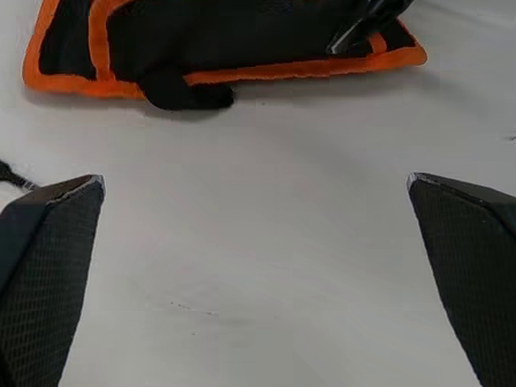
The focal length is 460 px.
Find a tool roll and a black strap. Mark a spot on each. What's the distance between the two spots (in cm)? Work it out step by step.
Tool roll: pixel (164, 23), depth ~ 21.9 cm
Black strap: pixel (164, 84), depth ~ 22.7 cm
Gap in the image plane ~ 2.8 cm
Depth gap = 22.7 - 21.9 = 0.8 cm
Distance = sqrt(gap in the image plane**2 + depth gap**2) = sqrt(2.8**2 + 0.8**2) = 2.9 cm
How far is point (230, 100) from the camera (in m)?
0.235
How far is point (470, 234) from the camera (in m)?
0.079
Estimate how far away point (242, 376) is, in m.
0.150
